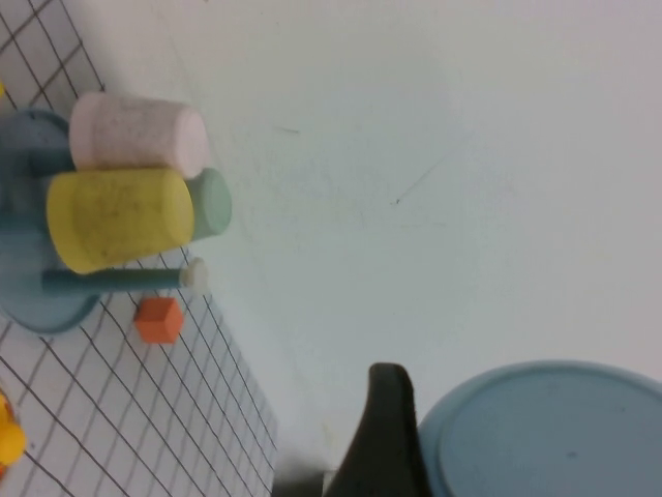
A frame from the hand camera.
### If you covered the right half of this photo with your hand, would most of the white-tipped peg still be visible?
Yes.

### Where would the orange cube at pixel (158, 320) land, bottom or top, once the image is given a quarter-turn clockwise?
Top.

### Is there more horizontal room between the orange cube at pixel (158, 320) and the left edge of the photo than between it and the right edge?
No.

